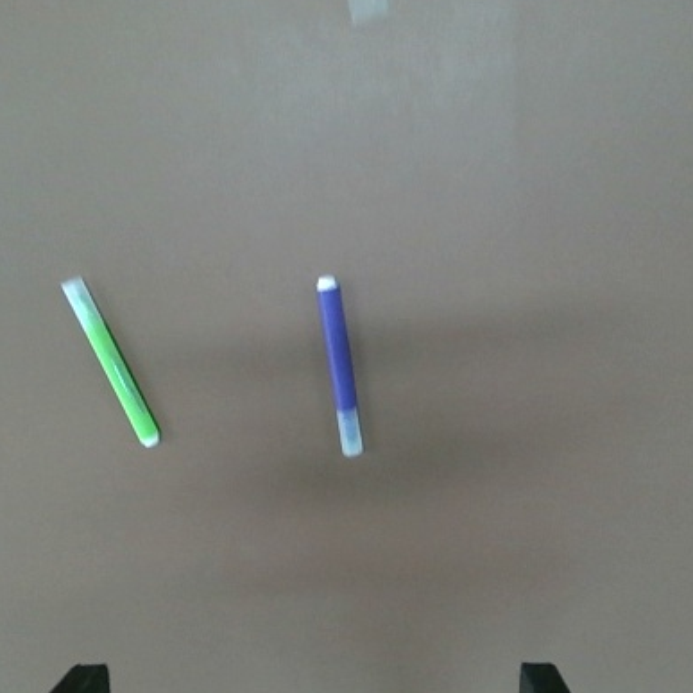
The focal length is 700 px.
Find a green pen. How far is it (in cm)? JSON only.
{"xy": [77, 294], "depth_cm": 49.6}
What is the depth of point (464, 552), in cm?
55.6
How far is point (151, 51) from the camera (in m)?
0.445
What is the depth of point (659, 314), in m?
0.487
